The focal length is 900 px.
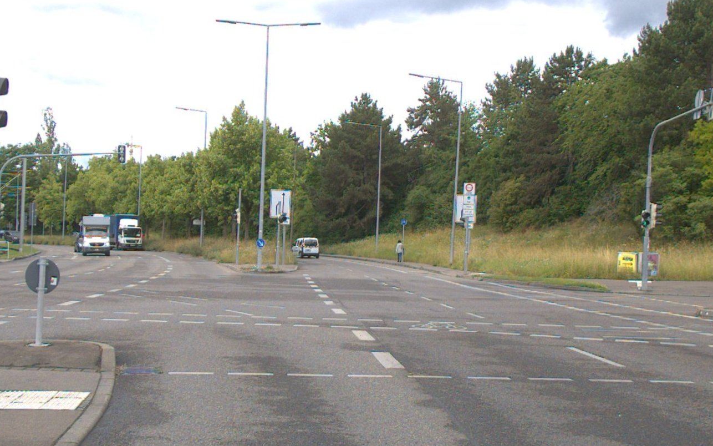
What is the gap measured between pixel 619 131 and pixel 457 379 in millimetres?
55810

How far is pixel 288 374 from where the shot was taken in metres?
10.1

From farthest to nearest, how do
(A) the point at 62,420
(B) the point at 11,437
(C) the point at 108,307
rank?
(C) the point at 108,307 > (A) the point at 62,420 > (B) the point at 11,437

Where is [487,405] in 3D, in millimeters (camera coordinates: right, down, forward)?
(1235, 1640, 8522)

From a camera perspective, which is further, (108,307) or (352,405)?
(108,307)

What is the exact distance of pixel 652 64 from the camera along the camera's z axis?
5506 centimetres

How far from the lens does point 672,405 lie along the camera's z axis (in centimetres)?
877

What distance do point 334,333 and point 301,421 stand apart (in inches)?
278

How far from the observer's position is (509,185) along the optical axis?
237 ft

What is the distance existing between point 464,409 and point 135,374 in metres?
3.89

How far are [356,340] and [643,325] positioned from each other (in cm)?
679

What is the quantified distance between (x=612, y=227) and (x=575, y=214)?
27.5ft

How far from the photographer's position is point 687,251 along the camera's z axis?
159 feet

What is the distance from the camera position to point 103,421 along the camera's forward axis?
23.9 feet

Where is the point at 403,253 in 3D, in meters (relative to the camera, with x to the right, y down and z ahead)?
(3.53, 2.18, 68.19)

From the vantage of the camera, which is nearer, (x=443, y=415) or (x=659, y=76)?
(x=443, y=415)

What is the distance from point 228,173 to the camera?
201ft

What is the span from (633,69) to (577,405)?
5329cm

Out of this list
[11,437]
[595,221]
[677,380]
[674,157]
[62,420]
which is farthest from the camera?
[595,221]

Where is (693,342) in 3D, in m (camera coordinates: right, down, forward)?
(5.36, 1.82, 14.58)

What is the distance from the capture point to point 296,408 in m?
8.06

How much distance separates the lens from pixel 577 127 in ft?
225
